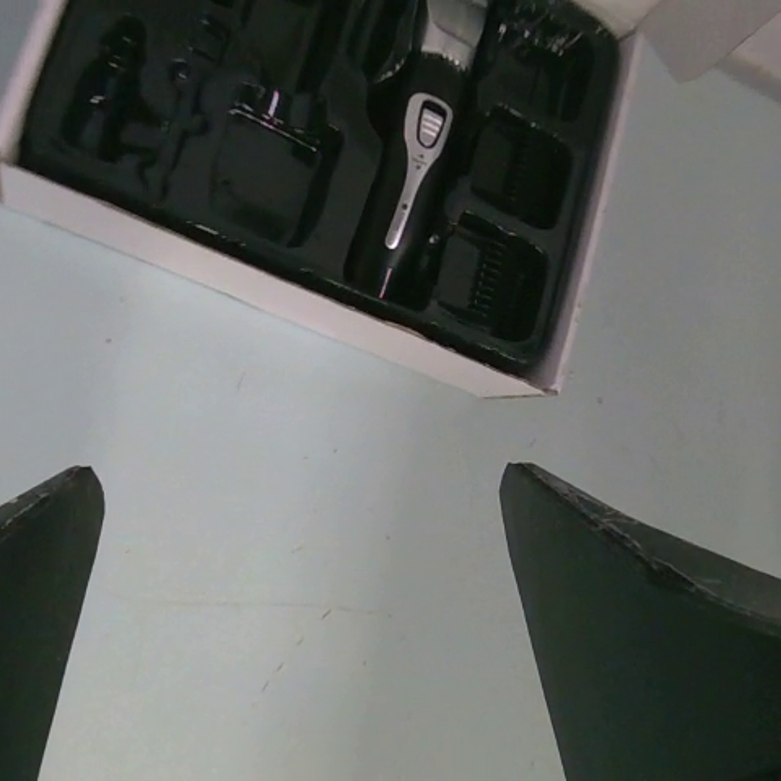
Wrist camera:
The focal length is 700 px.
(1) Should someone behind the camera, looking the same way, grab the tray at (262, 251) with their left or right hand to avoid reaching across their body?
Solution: left
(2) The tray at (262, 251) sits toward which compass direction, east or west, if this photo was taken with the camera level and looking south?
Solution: east
